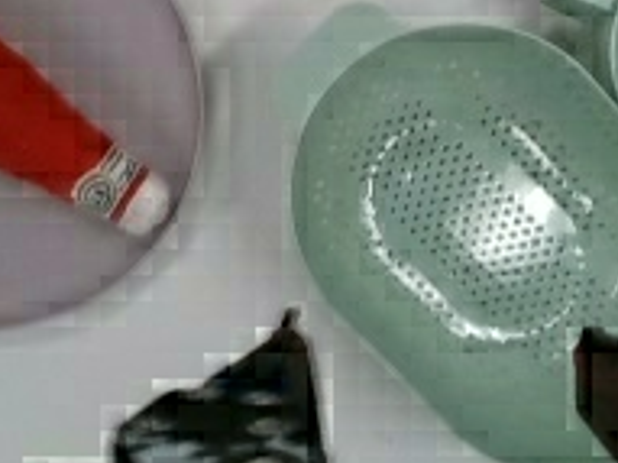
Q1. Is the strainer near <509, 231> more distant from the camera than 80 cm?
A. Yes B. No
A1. B

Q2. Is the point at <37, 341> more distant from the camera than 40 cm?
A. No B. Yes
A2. B

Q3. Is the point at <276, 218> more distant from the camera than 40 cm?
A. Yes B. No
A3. A

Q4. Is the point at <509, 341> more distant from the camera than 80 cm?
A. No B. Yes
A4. A

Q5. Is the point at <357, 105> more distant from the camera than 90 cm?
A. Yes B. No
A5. B

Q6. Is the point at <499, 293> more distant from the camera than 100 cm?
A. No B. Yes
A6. A

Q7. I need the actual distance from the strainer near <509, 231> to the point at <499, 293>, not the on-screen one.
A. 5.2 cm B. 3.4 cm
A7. B

